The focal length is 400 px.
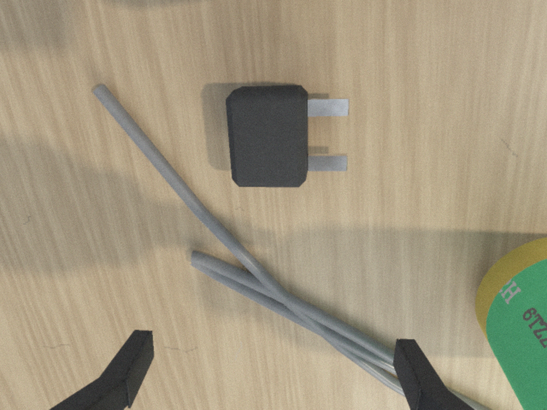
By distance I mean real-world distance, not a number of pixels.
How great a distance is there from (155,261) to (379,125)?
0.129 metres

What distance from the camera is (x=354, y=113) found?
165 millimetres

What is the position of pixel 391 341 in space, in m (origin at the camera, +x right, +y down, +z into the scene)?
(0.060, 0.070, 0.204)

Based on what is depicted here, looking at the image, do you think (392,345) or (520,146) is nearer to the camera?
(520,146)

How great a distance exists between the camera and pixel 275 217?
187 millimetres

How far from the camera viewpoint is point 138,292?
0.704ft

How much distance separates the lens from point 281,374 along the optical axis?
222 mm

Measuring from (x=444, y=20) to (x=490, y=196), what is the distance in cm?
7.5

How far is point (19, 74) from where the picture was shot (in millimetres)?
178

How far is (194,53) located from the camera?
0.165 meters

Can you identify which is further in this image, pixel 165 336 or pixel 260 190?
pixel 165 336

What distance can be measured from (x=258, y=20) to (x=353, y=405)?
203 mm

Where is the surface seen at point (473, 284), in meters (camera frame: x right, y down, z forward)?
(0.094, 0.037, 0.186)

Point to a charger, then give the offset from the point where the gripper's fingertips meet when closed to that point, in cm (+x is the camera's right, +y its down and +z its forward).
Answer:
[278, 135], offset (0.2, -6.9, 2.8)

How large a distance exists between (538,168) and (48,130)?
0.217 metres

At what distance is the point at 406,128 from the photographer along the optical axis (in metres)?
0.164

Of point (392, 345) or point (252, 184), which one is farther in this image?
point (392, 345)

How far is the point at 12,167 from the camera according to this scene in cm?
19.7
